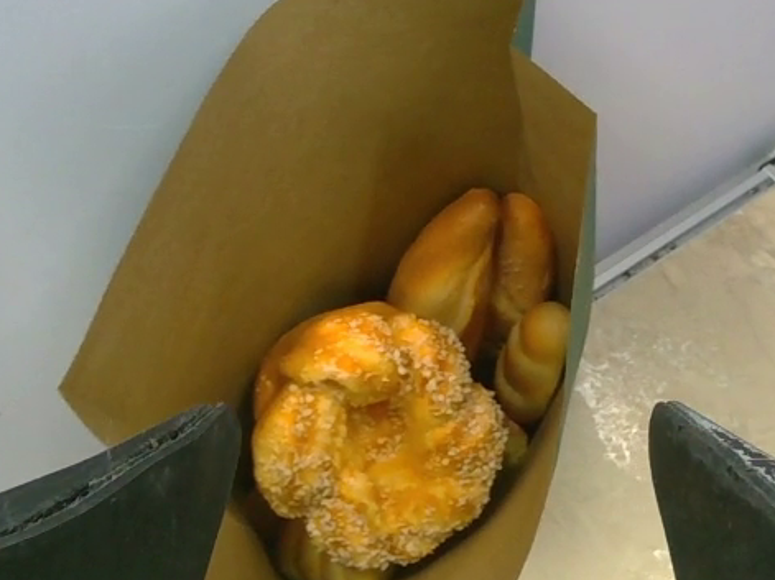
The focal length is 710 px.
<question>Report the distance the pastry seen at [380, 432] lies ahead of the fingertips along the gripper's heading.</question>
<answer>0.103 m</answer>
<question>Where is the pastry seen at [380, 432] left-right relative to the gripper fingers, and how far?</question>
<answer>0.039 m to the left</answer>
